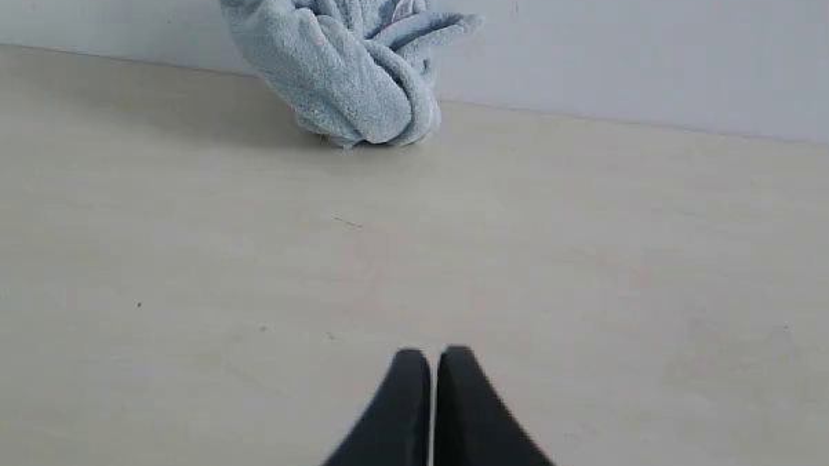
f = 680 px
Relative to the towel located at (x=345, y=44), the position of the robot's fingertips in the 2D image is lower.
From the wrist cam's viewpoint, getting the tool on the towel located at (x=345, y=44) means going up.
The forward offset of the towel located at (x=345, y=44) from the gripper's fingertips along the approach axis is 16.6 inches.
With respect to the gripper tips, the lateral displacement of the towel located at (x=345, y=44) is 2.6 inches to the left.
